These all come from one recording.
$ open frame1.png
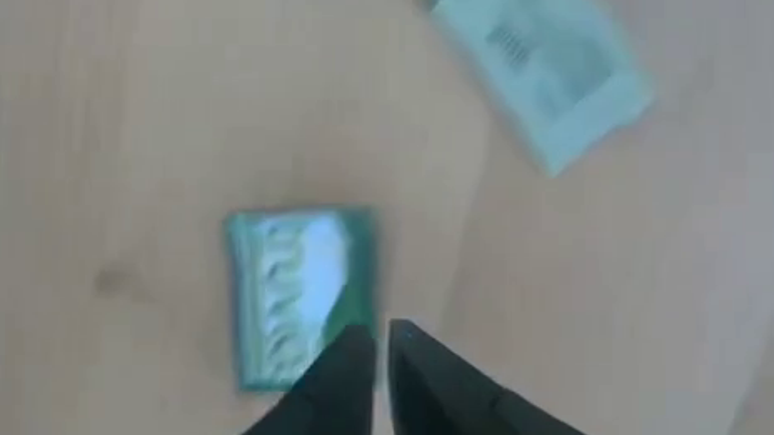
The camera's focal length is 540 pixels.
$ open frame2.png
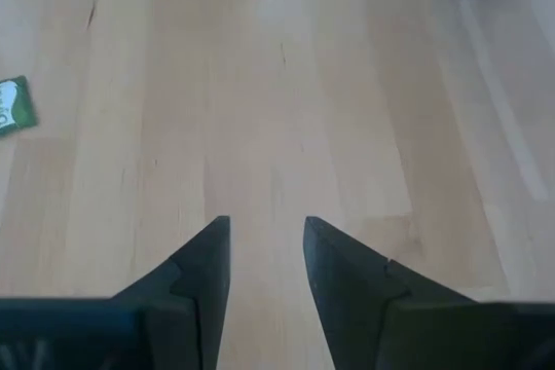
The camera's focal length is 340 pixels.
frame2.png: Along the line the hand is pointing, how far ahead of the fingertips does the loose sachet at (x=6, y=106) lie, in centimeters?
16.6 centimetres.
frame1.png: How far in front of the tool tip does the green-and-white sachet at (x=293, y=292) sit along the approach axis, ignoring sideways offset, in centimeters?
3.5 centimetres.
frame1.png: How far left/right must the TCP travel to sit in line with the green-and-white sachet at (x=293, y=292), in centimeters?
1.7 centimetres left.
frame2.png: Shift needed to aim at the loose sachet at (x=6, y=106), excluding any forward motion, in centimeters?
18.8 centimetres left, 2.0 centimetres up.
